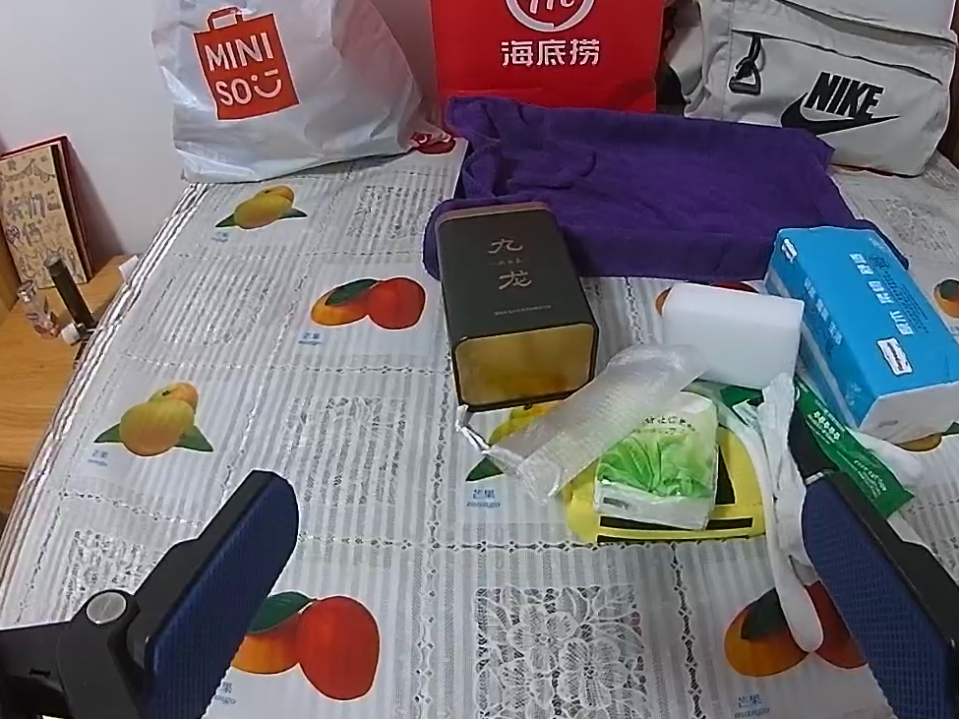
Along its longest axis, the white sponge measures 78 mm.
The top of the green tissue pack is 57 mm above the table.
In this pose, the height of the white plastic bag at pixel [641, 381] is 55 mm.
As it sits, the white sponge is 71 mm tall.
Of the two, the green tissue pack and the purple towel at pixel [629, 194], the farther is the purple towel.
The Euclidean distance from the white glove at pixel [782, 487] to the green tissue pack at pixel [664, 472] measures 72 mm.
